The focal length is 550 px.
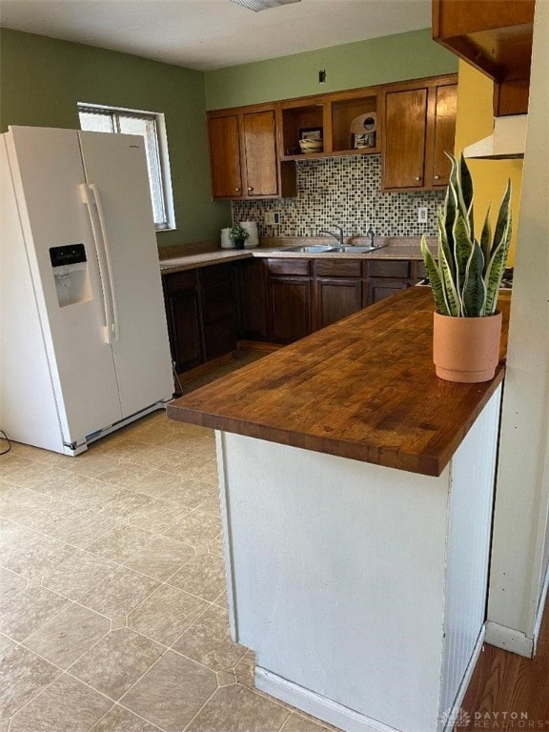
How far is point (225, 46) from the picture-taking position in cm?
411

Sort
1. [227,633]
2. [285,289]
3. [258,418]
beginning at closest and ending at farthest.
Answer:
[258,418] → [227,633] → [285,289]

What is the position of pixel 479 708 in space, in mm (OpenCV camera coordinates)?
(560, 935, 1491)

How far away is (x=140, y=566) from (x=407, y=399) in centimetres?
145

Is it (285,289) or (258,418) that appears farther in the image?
(285,289)

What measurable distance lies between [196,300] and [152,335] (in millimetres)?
813

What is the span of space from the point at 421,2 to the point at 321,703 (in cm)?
381

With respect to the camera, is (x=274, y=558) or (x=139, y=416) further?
(x=139, y=416)

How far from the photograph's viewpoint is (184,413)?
124 cm

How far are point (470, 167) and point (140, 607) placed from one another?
249cm

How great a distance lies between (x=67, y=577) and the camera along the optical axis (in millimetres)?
2127

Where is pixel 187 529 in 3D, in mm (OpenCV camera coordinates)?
(-383, 718, 2402)

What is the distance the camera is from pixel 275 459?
1.29 meters

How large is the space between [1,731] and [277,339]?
12.0 feet

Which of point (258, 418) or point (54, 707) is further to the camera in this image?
point (54, 707)

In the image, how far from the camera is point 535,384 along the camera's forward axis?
4.64 feet

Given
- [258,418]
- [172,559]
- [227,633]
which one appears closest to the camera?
[258,418]

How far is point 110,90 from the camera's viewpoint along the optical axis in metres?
4.07

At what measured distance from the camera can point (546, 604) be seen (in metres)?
1.85

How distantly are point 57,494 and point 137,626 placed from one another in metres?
1.12

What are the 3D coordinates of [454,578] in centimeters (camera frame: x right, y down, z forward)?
(41, 48, 124)

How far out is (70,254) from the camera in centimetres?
296

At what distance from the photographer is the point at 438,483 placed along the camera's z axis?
1099 millimetres
